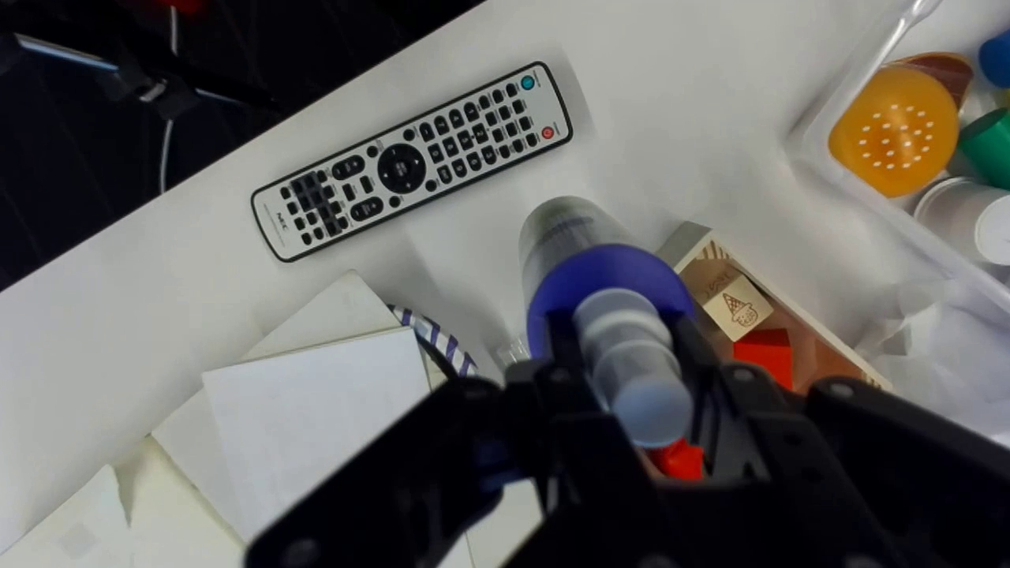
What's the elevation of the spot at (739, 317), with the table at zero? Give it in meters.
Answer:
0.027 meters.
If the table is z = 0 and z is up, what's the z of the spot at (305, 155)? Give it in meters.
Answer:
0.000 meters.
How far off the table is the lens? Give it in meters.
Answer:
0.378 meters.
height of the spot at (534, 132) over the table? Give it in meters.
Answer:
0.018 meters.
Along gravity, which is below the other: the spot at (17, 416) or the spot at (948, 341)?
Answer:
The spot at (17, 416).
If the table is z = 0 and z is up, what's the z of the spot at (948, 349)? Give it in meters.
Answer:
0.030 meters.
